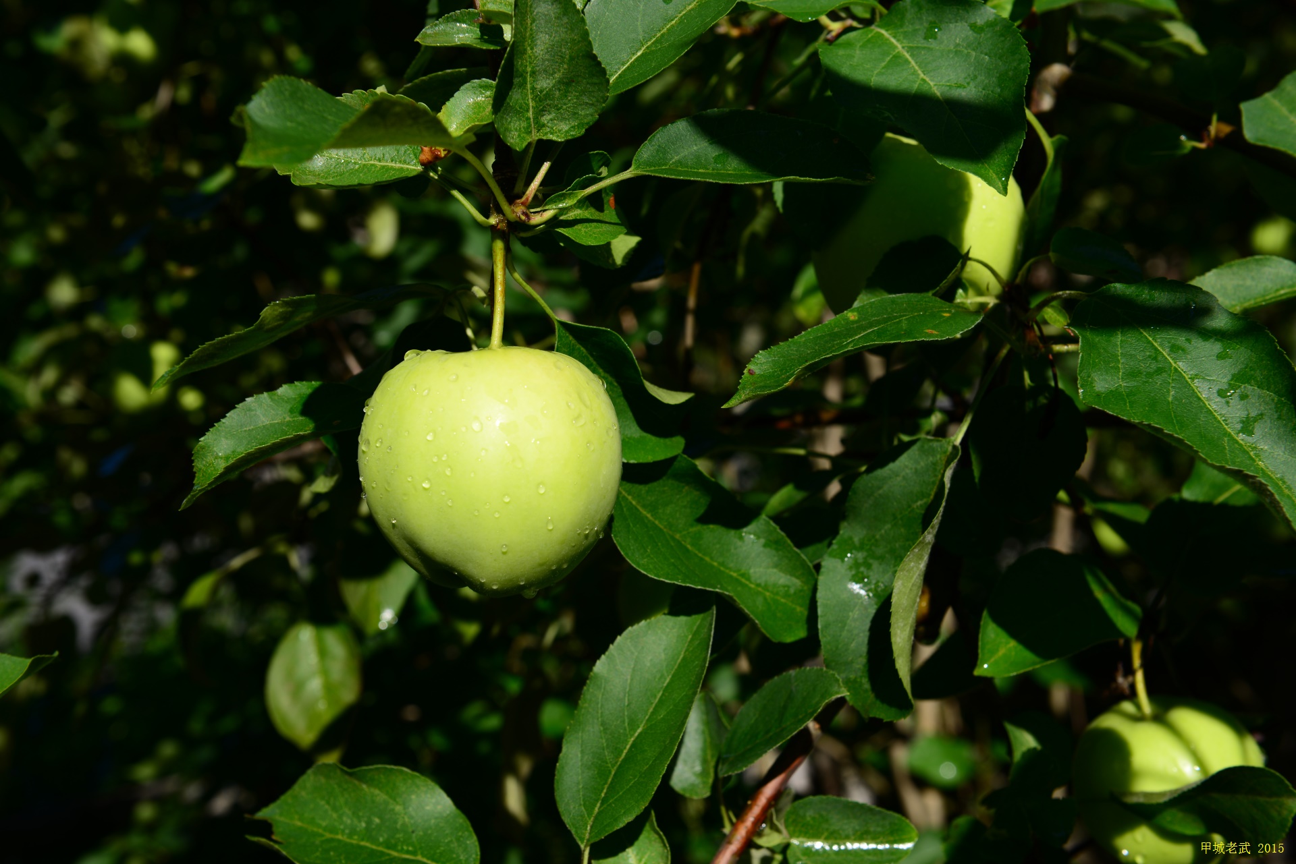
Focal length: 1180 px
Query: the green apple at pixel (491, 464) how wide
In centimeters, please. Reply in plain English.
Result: Probably around 6.5 cm.
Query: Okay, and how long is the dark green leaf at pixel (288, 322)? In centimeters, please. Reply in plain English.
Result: 8.2 cm.
